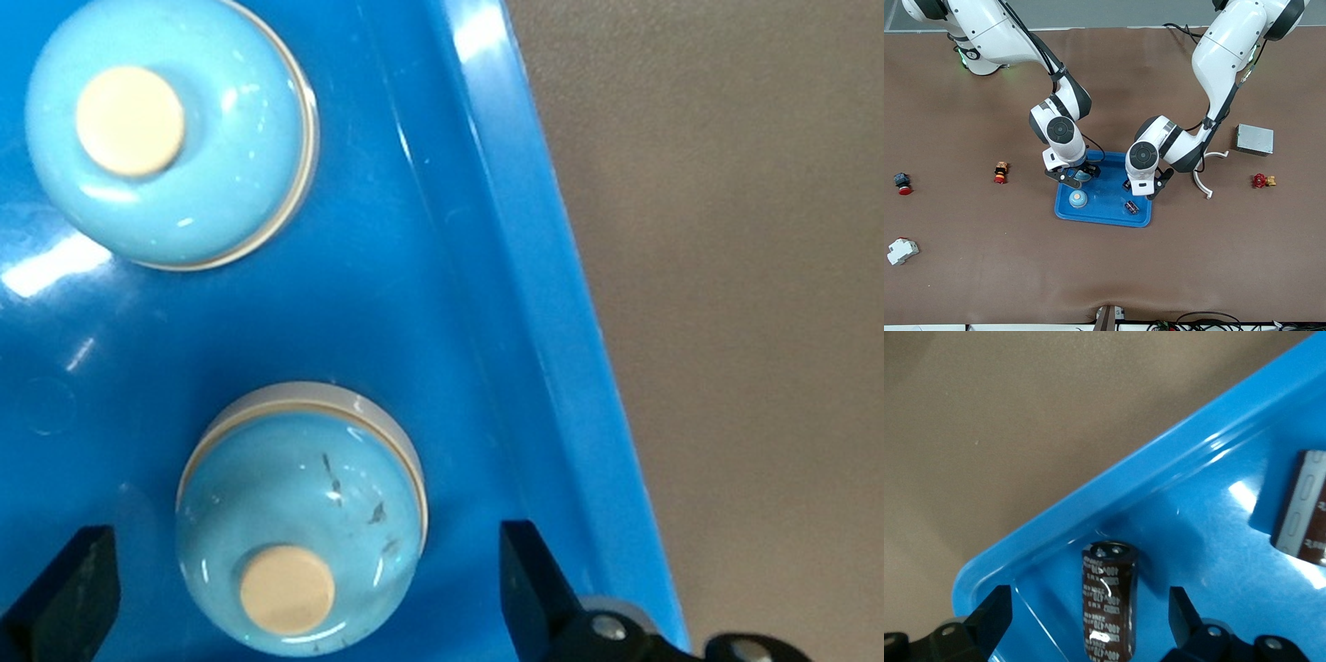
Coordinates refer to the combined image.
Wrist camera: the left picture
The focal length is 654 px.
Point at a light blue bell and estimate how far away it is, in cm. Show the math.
Location: (302, 542)
Edges: (301, 382), (301, 656)
Size in pixels = 656 - 382 = 274 px
Actual size ≈ 6.2 cm
Depth = focal length * actual size / size in pixels = 654 * 6.2 / 274 = 14.8 cm
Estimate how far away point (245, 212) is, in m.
0.135
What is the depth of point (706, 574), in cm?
18.3
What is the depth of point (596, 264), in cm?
16.7
